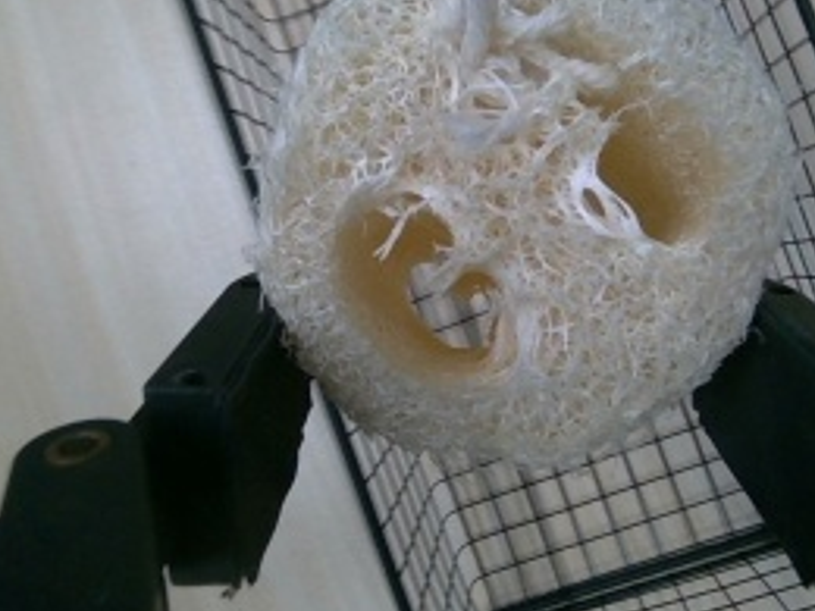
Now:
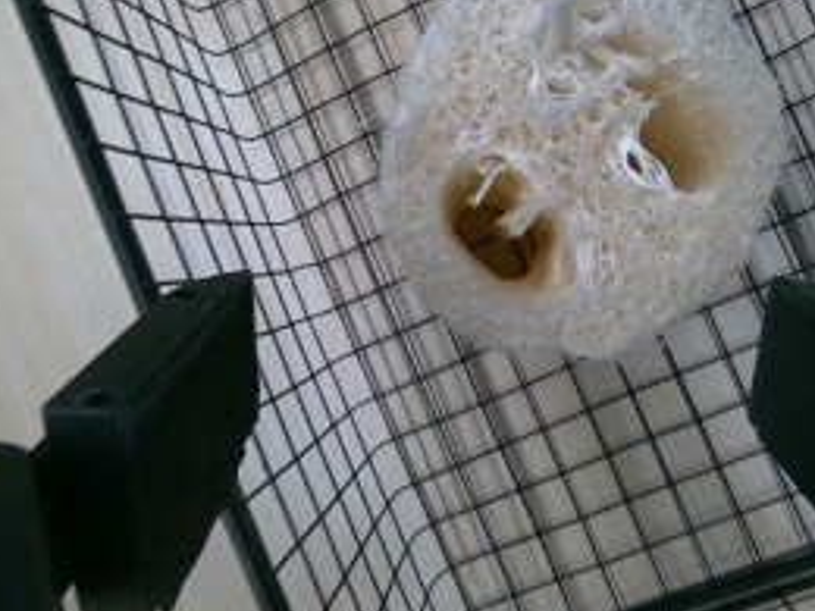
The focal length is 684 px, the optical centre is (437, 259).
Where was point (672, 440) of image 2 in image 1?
[637, 454]
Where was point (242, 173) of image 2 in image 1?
hidden
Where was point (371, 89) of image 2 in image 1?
hidden
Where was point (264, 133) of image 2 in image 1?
hidden
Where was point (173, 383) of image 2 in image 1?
on the gripper
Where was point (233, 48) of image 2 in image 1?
hidden
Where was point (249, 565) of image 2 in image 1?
[370, 521]
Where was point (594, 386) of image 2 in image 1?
hidden
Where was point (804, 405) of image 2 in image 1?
on the gripper
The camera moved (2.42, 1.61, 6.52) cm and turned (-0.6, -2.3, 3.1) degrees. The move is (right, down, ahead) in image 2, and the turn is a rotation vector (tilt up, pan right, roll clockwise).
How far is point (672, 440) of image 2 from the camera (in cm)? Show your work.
In image 1: (637, 454)
Lens distortion: small
Corrected for the turn = (637, 454) rotated by (0.6, 2.3, -3.1) degrees = (677, 437)
Disparity in x = 677 - 672 = 5 px, too small to triangulate
Depth ≈ 17.9 cm
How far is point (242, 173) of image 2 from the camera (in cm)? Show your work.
In image 1: hidden, so can't triangulate
Depth ≈ 19.4 cm
